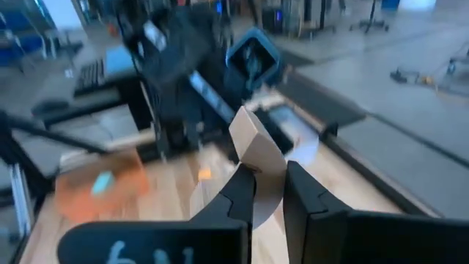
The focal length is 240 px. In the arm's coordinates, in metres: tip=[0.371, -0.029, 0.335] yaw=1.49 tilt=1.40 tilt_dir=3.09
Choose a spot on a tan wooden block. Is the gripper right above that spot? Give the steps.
Tan wooden block: pixel (256, 143)
Spot straight below the gripper: (260, 174)
Gap right in the image ≈ 0.000 m
Gap up in the image ≈ -0.004 m
Image right, in the arm's axes = (cos(yaw), sin(yaw)) = (cos(1.49), sin(1.49)) = (0.081, 0.997)
Image up, in the arm's axes = (-sin(yaw), cos(yaw)) = (-0.997, 0.081)
Move = gap right * image right + gap up * image up = 0.000 * (0.081, 0.997) + (-0.004) * (-0.997, 0.081) = (0.004, 0.000) m
Goal = tip + move = (0.371, -0.029) + (0.004, 0.000) = (0.375, -0.029) m
Length of the move = sqrt(0.004^2 + 0.000^2) = 0.004 m
Lined up (within 0.02 m)? 0.004 < 0.02, so yes
